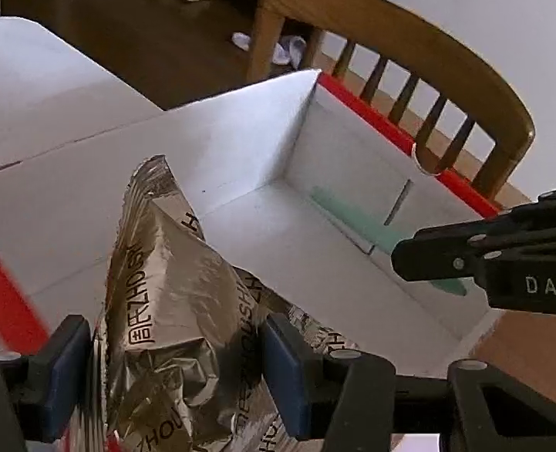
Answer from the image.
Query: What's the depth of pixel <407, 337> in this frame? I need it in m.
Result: 0.401 m
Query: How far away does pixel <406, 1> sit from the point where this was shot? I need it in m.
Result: 1.858 m
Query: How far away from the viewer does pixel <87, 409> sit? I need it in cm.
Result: 11.9 cm
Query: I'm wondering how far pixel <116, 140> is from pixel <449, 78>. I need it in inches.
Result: 23.2 in
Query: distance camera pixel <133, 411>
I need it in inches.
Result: 4.7 in
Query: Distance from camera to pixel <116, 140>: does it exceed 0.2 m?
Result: Yes
